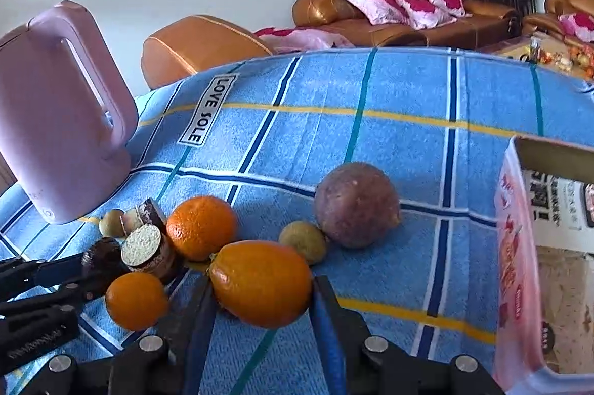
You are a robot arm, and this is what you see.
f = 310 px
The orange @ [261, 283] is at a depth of 4.1 inches.
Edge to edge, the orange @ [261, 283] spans 1.5 inches.
